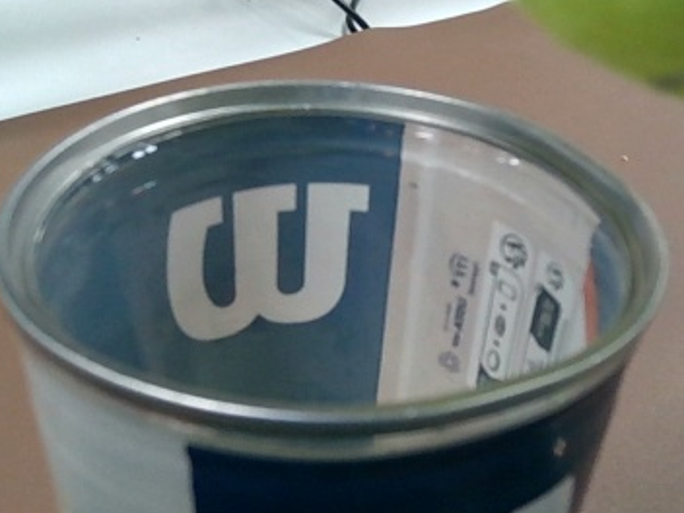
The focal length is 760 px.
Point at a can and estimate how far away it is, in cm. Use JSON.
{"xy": [329, 321], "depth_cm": 14.3}
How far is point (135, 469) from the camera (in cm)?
7.7
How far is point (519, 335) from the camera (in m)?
0.13
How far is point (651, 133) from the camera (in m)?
0.57
